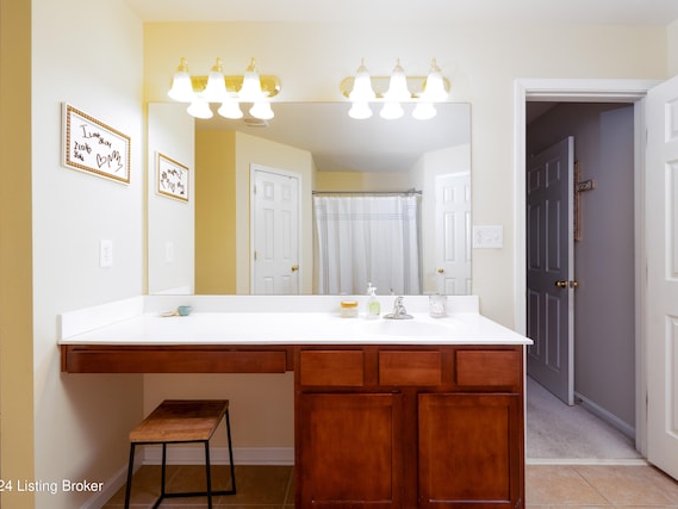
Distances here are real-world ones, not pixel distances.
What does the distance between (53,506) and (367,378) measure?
4.21 ft

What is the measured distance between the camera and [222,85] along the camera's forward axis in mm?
1917

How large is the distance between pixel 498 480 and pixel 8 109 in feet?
7.44

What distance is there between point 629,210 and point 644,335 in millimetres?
790

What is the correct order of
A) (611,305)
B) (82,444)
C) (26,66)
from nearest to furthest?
(26,66) < (82,444) < (611,305)

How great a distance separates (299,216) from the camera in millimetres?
2047

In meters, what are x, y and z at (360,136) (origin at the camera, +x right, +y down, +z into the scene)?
(0.12, -0.65, 2.02)

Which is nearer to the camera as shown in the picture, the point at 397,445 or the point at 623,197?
the point at 397,445

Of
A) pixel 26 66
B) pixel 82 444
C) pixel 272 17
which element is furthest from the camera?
pixel 272 17

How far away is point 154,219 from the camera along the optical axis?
6.71ft

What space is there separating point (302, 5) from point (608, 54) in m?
1.67

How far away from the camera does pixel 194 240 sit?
2.05m

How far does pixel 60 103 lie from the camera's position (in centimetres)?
145

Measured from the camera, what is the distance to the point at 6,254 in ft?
4.39

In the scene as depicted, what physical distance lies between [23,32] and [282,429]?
2063 millimetres

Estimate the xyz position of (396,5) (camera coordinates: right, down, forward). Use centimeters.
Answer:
(29, -127, 185)

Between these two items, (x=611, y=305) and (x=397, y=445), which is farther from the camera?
(x=611, y=305)

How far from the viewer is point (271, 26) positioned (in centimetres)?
202

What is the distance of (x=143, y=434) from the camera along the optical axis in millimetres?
1435

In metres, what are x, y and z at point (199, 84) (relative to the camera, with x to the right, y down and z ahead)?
(-0.75, -0.92, 1.99)

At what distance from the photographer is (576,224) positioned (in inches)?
108

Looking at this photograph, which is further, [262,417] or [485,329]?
[262,417]

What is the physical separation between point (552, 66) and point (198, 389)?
264cm
